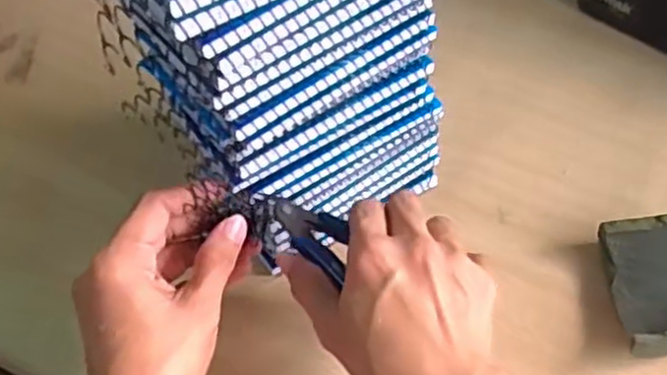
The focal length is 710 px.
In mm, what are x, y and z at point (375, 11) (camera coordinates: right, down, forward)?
(24, -93, 383)

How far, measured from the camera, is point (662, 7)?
22.00 inches

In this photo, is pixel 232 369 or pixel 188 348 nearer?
pixel 188 348

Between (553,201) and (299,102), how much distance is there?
0.22m

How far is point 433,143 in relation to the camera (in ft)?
1.65

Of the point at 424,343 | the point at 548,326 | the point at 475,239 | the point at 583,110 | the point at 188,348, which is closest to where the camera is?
the point at 424,343

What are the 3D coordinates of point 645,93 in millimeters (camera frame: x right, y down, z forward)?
(260, -80, 556)

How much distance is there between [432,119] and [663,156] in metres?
0.19

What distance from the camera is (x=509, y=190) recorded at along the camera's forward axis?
0.51 m

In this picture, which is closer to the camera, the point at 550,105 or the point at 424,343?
the point at 424,343

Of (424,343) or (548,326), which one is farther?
(548,326)

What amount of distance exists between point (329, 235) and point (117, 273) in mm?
113

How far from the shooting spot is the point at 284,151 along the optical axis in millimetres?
416

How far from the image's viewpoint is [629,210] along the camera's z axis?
1.592 ft

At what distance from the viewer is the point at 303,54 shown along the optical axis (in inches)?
14.57

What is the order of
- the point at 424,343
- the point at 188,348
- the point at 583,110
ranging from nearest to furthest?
the point at 424,343 < the point at 188,348 < the point at 583,110

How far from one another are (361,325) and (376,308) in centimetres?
1.1

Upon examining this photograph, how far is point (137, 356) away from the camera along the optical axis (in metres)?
0.36

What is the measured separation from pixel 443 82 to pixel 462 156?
0.08m

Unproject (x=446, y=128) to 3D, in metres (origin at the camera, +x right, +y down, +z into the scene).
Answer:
(0.090, -0.046, 0.554)

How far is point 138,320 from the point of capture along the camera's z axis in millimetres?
366

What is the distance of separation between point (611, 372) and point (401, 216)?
0.564 ft

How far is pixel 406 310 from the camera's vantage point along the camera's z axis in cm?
34.0
